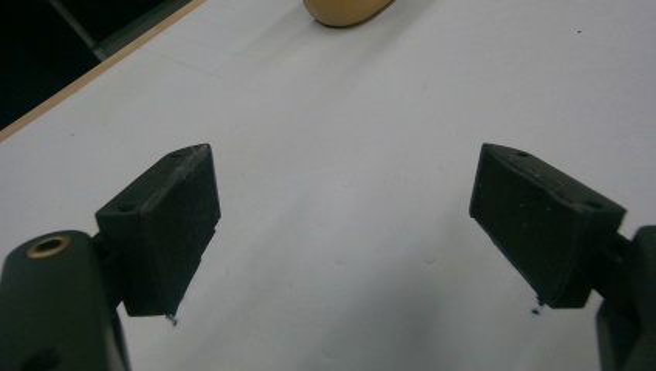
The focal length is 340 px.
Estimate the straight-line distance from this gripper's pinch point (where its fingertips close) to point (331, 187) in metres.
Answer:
0.06

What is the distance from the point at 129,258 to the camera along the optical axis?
0.229 ft

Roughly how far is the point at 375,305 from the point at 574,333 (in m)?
0.06

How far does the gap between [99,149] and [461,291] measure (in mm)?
270

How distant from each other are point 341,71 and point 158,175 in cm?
17.0

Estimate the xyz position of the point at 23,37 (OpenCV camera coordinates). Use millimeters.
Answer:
(-1113, -543, 1223)

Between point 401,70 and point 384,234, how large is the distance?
0.12m

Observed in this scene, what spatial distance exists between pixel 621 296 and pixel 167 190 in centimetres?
9.5

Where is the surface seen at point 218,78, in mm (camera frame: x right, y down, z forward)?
(-89, -88, 272)

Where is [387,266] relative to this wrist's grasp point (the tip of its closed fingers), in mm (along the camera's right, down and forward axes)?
(19, 37, 27)

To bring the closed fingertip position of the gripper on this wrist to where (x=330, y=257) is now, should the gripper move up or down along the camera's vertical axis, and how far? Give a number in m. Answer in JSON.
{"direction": "down", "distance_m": 0.035}

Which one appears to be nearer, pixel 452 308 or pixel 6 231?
pixel 452 308

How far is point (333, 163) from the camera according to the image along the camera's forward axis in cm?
17.8

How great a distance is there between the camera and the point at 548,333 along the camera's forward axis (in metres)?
0.11

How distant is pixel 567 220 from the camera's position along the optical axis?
6.9 centimetres

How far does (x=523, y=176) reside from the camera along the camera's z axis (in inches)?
3.20

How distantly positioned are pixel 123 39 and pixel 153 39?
1.38m

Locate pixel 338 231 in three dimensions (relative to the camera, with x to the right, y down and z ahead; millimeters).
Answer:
(4, 20, 151)

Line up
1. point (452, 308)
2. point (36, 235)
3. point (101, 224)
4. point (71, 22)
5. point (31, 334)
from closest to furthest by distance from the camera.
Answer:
point (31, 334)
point (101, 224)
point (452, 308)
point (36, 235)
point (71, 22)

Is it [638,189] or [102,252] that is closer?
[102,252]

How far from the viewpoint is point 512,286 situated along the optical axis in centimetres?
11.7

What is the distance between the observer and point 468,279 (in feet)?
0.40

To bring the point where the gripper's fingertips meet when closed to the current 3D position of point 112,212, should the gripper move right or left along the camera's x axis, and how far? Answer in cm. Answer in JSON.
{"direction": "left", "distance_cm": 4.9}

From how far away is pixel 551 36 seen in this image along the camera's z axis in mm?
189

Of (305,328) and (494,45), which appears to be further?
(494,45)

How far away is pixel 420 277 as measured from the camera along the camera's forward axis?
0.422 feet

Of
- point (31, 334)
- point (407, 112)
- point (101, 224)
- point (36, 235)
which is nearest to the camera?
point (31, 334)
